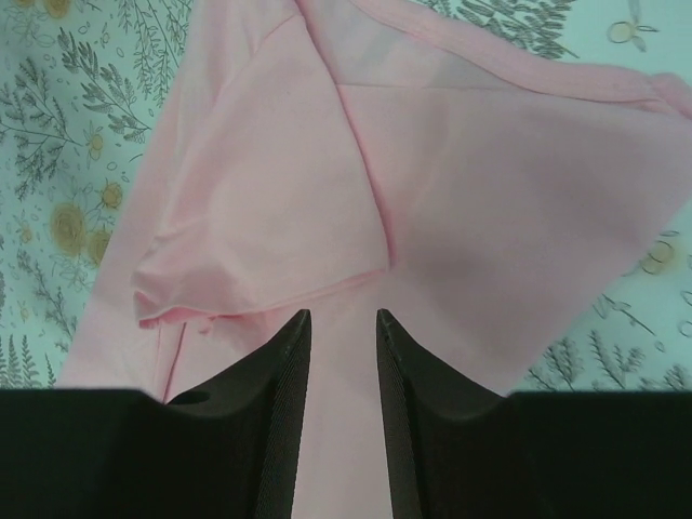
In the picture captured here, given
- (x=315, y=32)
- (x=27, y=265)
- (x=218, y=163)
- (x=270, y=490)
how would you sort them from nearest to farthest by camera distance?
(x=270, y=490) → (x=315, y=32) → (x=218, y=163) → (x=27, y=265)

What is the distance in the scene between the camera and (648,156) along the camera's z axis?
0.165 m

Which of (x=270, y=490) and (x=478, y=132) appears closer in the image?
(x=270, y=490)

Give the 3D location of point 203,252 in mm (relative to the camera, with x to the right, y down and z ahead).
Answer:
(-87, -7, 260)

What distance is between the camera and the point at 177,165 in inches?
10.32

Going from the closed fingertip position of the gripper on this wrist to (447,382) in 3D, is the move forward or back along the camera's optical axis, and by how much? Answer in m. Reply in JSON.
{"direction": "back", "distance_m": 0.065}

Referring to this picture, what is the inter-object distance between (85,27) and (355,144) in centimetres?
21.7

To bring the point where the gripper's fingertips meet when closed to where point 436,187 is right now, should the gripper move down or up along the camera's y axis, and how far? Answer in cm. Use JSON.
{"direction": "up", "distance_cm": 5.5}

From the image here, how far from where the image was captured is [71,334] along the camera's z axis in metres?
0.322

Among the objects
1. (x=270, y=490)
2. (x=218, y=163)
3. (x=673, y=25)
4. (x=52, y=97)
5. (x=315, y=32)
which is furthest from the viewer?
(x=52, y=97)

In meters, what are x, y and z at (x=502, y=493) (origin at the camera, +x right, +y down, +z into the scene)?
(0.014, 0.021, 0.038)

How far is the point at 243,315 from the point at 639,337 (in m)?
0.198

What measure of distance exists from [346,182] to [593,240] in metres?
0.115

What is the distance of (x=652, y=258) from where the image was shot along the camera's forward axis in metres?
0.168

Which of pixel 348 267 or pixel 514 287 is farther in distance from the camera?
pixel 348 267

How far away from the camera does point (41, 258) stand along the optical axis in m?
0.328

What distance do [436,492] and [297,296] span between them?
0.181 meters

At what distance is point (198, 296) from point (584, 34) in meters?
0.234

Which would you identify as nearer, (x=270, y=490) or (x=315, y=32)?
(x=270, y=490)

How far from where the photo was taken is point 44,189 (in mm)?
317

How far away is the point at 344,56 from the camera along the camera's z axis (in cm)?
21.1

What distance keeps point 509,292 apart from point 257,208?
14.1 centimetres

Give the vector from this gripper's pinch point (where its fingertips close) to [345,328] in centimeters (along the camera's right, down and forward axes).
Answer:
(0.1, 1.5, 7.7)

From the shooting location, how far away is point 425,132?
0.199 m

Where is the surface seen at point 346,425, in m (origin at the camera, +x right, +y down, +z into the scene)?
(0.000, 0.088, 0.233)

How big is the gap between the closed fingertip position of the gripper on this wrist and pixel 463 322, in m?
0.077

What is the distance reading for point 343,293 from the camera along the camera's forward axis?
225 mm
